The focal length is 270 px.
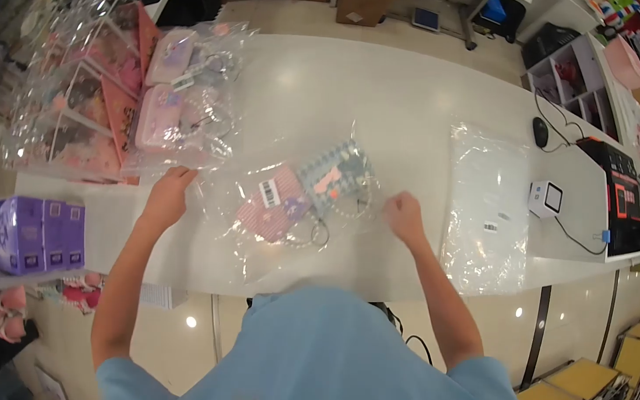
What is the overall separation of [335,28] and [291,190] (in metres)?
1.599

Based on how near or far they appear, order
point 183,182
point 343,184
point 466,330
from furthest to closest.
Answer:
point 343,184 → point 183,182 → point 466,330

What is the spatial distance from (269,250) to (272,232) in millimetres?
58

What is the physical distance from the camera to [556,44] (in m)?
1.419

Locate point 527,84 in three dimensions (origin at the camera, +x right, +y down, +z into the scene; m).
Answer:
(1.715, -1.027, 1.634)

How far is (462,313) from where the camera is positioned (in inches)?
15.10

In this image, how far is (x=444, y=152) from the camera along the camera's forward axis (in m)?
0.631

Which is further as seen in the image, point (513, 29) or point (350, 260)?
point (513, 29)

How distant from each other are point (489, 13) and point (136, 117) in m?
2.385

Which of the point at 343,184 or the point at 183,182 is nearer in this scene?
the point at 183,182

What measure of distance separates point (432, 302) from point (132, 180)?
0.741 m

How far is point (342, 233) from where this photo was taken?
591mm

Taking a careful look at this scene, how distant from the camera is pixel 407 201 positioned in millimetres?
538

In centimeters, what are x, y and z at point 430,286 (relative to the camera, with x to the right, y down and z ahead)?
(20.0, 15.9, 44.7)

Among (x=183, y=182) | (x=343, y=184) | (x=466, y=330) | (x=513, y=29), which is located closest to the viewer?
(x=466, y=330)

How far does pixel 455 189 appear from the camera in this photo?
63.2 centimetres

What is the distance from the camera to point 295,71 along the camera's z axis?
2.053 feet

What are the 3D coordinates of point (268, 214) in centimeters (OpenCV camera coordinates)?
(-10.4, 2.9, 53.5)

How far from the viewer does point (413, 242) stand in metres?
0.490

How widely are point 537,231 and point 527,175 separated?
183 millimetres

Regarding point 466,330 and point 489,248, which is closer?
point 466,330

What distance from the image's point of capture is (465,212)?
625 mm

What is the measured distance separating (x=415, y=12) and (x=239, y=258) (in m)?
2.077
